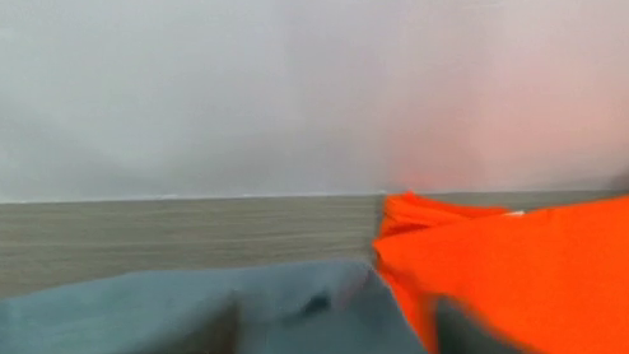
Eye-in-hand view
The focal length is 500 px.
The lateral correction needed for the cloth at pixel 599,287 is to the right.
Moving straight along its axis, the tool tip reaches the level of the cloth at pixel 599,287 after 12.3 centimeters.
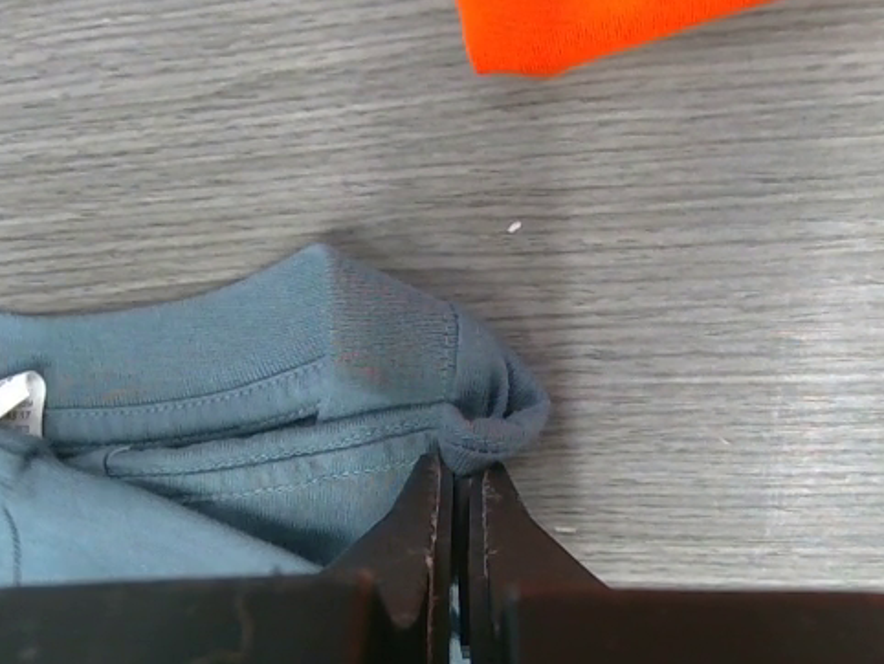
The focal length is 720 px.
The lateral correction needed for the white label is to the left.
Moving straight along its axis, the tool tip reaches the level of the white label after 1.7 centimeters.
